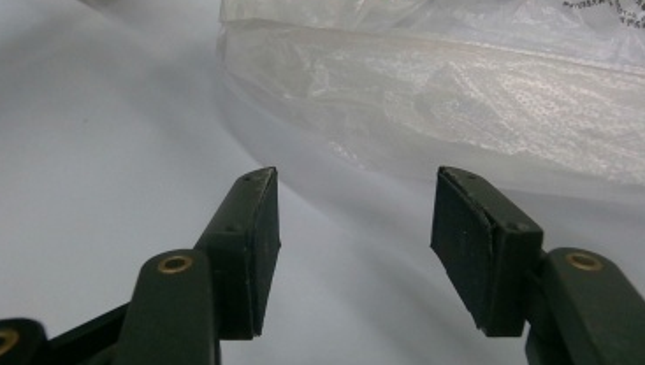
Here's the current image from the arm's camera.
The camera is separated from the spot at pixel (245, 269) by 6.9 centimetres.
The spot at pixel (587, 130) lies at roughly 10.4 centimetres from the camera.
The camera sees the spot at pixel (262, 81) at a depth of 15.1 centimetres.
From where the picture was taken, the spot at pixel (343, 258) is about 14.8 centimetres away.
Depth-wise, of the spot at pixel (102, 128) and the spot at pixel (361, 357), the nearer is the spot at pixel (361, 357).
